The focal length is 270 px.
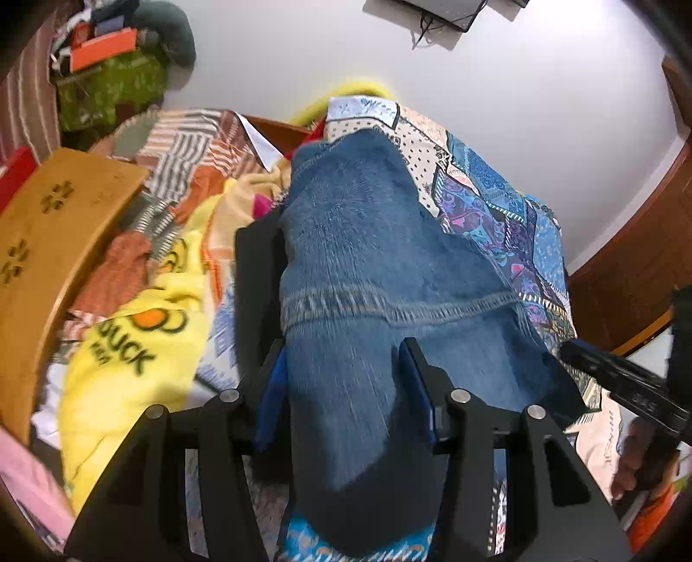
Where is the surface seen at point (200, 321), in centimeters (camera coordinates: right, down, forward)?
(-12.2, 3.6, 19.6)

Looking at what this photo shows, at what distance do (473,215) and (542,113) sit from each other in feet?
3.903

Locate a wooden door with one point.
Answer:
(640, 251)

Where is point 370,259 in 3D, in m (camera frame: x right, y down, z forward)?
(0.013, -0.010, 0.137)

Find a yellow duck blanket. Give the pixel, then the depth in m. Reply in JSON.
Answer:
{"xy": [126, 346], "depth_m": 0.142}

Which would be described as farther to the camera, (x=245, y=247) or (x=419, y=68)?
(x=419, y=68)

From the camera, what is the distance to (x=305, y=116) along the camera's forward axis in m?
1.039

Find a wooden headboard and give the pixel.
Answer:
(52, 234)

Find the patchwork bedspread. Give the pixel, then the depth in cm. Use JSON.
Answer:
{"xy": [510, 216], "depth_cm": 49.2}

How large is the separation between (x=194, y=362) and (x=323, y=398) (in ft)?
0.437

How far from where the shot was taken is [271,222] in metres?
0.212

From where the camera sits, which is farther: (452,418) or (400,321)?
(400,321)

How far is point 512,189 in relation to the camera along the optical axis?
528mm

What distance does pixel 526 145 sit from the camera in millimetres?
1056

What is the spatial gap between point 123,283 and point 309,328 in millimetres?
330

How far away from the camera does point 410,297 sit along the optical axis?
0.144 metres

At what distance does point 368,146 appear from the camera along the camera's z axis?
18.9 cm

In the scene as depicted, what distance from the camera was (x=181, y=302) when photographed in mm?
233

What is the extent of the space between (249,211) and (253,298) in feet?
0.603

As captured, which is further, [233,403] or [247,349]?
[247,349]

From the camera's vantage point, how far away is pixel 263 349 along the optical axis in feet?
0.551
